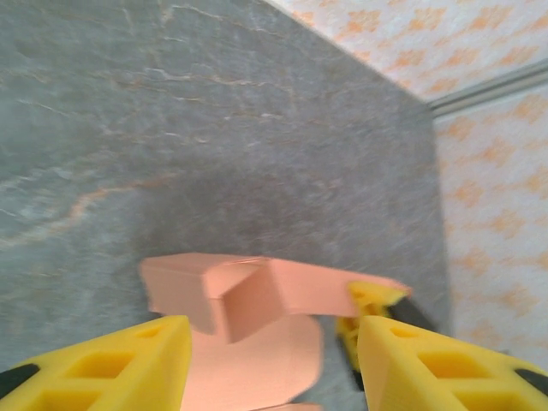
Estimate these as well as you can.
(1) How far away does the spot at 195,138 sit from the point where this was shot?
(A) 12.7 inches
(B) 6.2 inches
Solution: A
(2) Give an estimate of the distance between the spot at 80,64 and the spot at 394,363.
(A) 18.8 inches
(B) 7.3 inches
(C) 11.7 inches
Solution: C
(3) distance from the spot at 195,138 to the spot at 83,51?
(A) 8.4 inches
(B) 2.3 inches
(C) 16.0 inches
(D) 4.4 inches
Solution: D
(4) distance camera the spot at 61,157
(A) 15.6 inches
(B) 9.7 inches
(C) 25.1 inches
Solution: B
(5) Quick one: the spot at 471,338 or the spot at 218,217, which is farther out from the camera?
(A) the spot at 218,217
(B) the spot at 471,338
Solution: B
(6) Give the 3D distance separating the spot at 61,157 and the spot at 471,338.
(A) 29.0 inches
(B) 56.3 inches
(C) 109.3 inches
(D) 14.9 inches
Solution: A
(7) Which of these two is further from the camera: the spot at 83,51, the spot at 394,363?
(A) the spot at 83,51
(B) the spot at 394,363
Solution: A
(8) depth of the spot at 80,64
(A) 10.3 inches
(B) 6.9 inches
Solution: A
